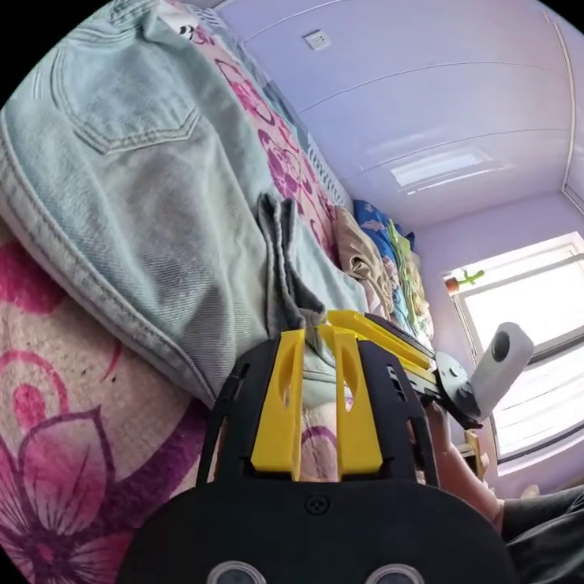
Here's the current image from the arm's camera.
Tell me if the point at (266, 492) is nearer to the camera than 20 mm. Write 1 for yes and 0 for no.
0

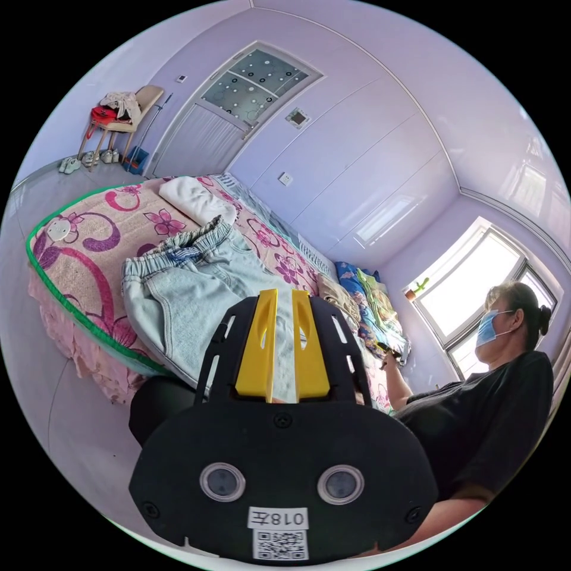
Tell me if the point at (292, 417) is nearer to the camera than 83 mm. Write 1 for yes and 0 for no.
1

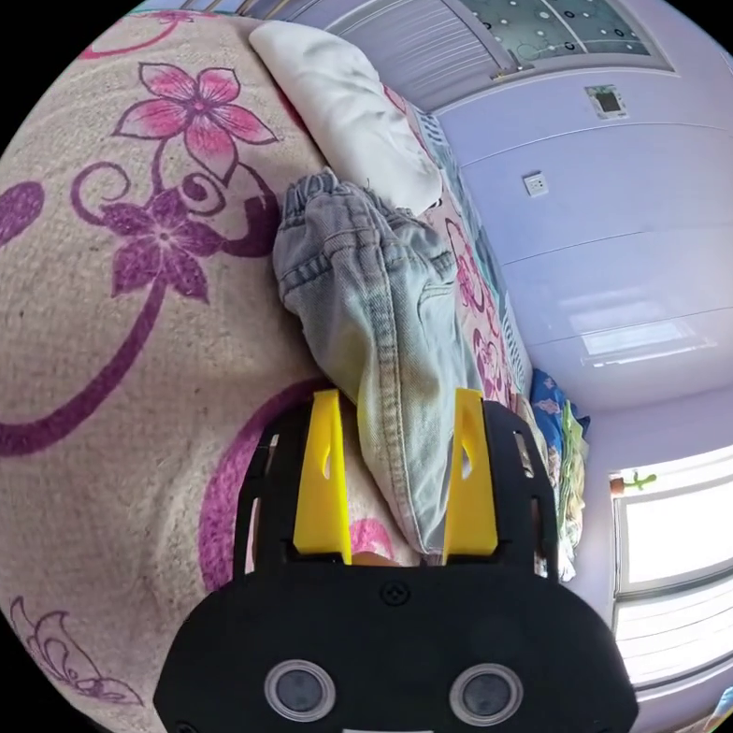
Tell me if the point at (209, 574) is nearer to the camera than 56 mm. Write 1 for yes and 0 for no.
0

